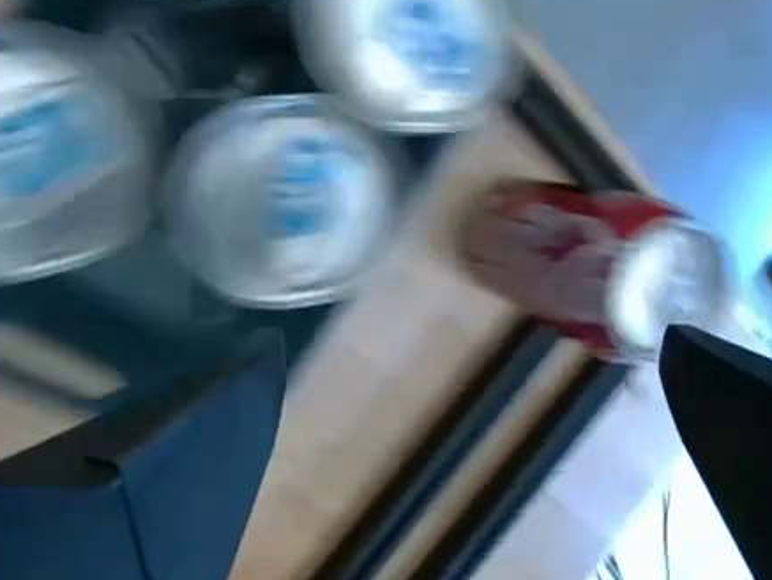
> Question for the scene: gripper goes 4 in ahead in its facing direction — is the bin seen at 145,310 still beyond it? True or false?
true
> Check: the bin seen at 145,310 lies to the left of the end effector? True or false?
true
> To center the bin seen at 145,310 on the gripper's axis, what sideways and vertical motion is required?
left 5.5 in, down 2.2 in
